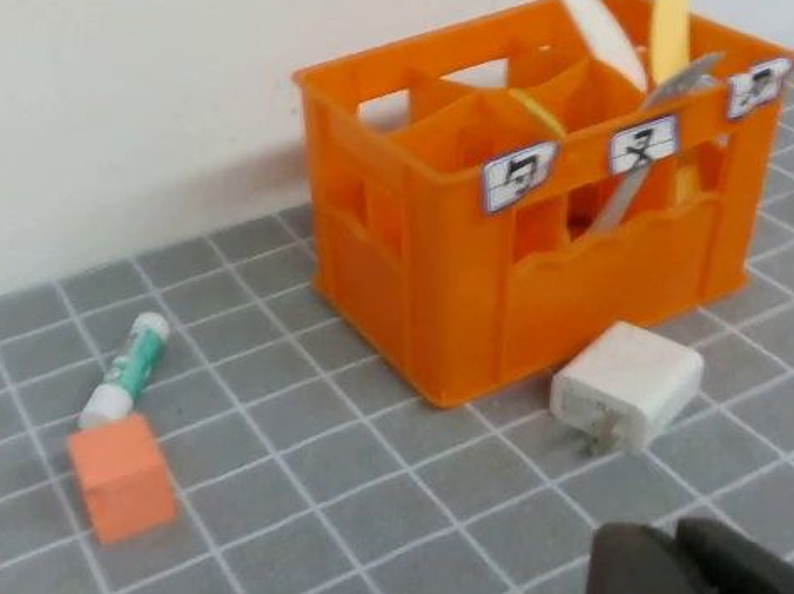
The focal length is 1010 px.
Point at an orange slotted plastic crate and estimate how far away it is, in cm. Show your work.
Position in the image: (468, 295)
Opposite edges: (319, 254), (775, 121)
Size in pixels = sqrt((775 - 319)^2 + (254 - 121)^2) = 475 px
Real size: about 21.9 cm
Depth = focal length * real size / size in pixels = 1010 * 21.9 / 475 = 46.6 cm
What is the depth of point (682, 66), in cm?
50.0
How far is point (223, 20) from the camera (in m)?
0.552
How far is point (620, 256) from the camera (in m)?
0.464
